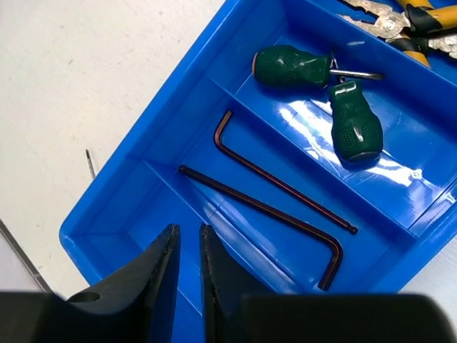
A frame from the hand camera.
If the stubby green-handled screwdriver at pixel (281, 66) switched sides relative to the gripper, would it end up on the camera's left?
yes
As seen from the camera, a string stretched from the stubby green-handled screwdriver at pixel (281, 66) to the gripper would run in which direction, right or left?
left
